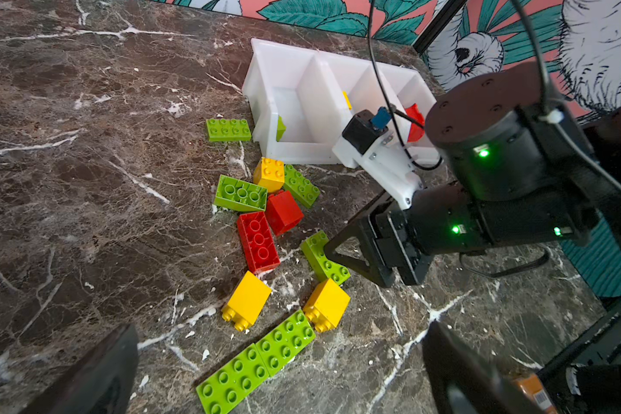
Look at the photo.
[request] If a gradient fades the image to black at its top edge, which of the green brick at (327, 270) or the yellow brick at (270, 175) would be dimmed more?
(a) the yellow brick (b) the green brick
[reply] (a) the yellow brick
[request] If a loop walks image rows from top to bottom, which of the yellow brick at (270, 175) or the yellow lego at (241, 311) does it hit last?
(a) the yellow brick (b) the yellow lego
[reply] (b) the yellow lego
